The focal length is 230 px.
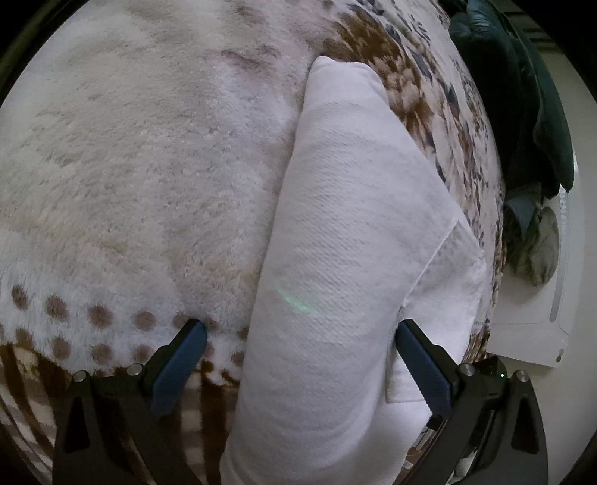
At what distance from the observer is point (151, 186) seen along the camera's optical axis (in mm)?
98

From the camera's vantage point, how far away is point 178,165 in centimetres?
10.4

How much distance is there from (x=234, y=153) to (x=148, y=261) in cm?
7.6

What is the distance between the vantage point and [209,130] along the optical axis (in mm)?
108

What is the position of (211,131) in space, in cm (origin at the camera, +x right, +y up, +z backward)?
(-5.0, 6.8, -10.9)

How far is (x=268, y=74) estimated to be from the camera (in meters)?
0.116

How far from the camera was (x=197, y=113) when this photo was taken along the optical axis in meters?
0.103

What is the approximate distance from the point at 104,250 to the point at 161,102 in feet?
0.284

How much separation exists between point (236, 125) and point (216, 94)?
0.025m

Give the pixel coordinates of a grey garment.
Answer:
(537, 246)

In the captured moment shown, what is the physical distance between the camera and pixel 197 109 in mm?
102

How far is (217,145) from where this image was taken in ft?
0.369

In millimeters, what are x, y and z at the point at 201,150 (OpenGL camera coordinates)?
(-54, 55, -109)

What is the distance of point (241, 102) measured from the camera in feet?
0.372

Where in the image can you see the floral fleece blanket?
(131, 167)

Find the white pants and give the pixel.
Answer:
(335, 243)
